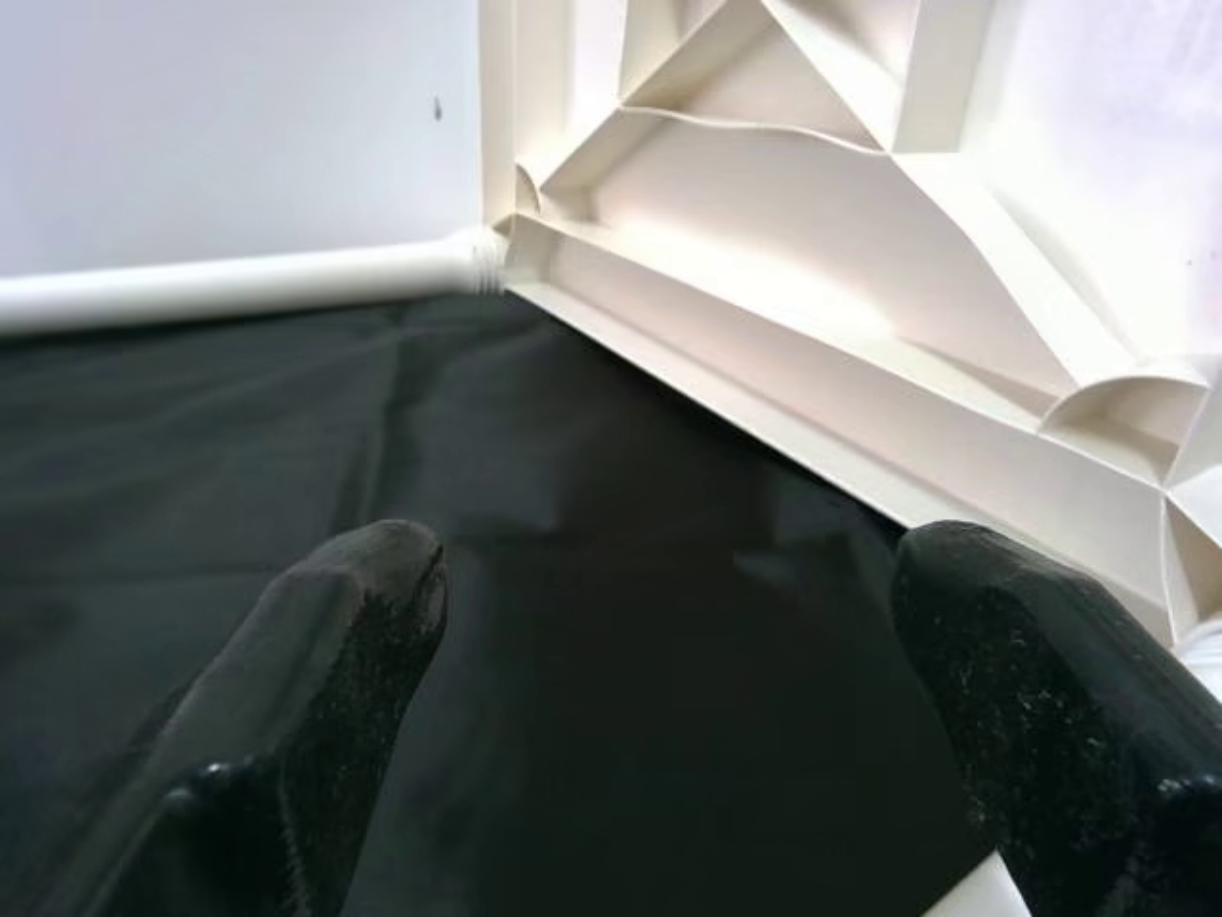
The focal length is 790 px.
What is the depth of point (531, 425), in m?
0.38
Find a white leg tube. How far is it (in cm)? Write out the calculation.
Location: (464, 262)
Edge pixels: (249, 258), (254, 313)
Size in the image = sqrt((254 - 249)^2 + (313 - 258)^2) = 55 px
Real size: about 3.4 cm
Depth = focal length * real size / size in the image = 790 * 3.4 / 55 = 48.8 cm
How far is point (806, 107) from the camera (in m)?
0.31
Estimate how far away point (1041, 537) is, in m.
0.27
